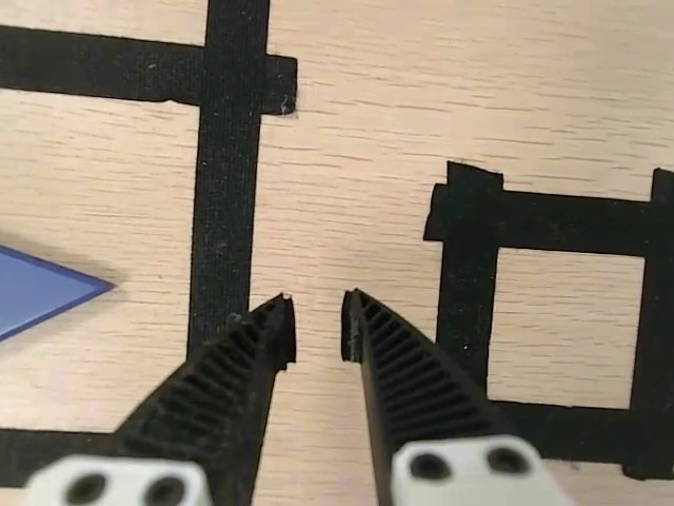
Operator: What's the distance from my viewpoint to the spot at 19,183? Use inches.
Robot: Approximately 5.7 inches
Operator: distance camera the spot at 356,167
Use inches.
Robot: Approximately 6.0 inches
Operator: From the camera, how far is the spot at 298,146? Use inches.
Robot: Approximately 6.0 inches
Operator: Let me know the depth of the spot at 38,373. Use inches.
Robot: Approximately 5.8 inches
Operator: distance the spot at 356,167 and the spot at 360,135
Use inches.
Robot: Approximately 0.4 inches
Operator: distance from camera to the spot at 190,60? Use inches.
Robot: Approximately 5.8 inches
